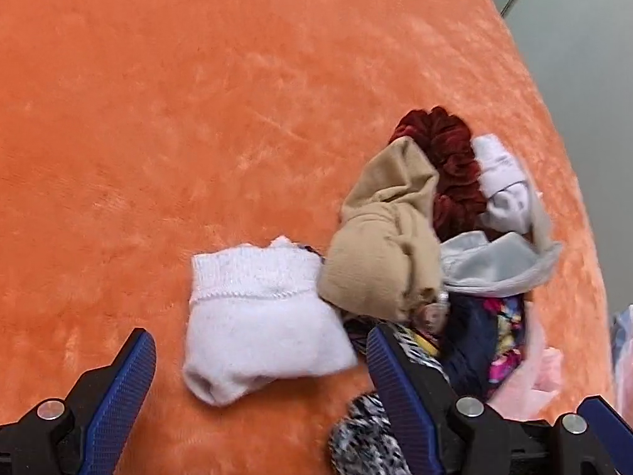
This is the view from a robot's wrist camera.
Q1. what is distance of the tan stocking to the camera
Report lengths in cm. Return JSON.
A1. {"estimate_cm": 14.6}

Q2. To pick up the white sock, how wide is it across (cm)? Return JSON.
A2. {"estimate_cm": 4.9}

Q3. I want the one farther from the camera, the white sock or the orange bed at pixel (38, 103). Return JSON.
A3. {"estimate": "orange bed"}

